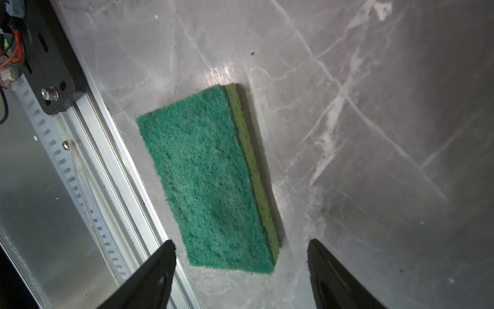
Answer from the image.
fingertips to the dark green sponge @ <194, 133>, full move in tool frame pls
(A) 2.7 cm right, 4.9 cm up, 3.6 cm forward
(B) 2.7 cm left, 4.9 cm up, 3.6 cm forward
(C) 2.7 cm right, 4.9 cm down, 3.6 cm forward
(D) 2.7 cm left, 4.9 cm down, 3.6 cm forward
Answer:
(B)
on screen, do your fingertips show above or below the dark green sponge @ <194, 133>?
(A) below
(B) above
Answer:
(A)
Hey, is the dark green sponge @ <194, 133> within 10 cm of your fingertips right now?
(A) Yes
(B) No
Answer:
(A)
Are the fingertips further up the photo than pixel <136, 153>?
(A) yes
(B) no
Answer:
(B)
